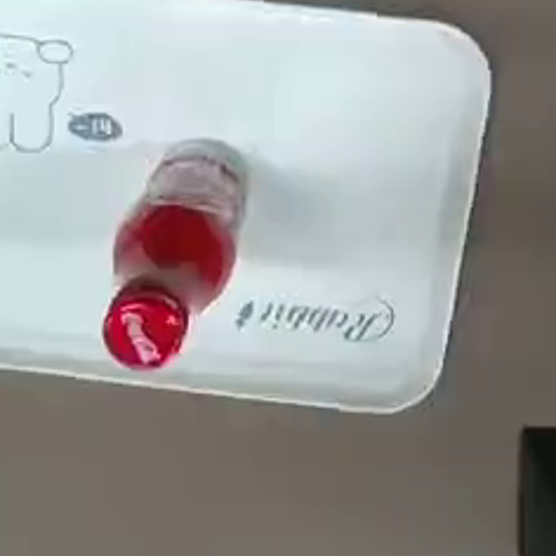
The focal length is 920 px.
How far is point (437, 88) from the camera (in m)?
0.476
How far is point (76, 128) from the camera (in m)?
0.485
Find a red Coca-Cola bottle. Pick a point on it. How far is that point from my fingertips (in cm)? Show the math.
Where the fingertips would meet: at (257, 441), depth ~ 15.6 cm
Red Coca-Cola bottle: at (177, 236), depth ~ 36.1 cm
Forward = object depth - fingertip depth = 36.1 - 15.6 = 20.5 cm
Right of the fingertips ~ -4.2 cm
Down from the fingertips ~ -1.4 cm
Distance = sqrt(forward**2 + right**2 + down**2) = sqrt(20.5**2 + (-4.2)**2 + (-1.4)**2) = 21.0 cm
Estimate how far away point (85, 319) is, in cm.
51.1
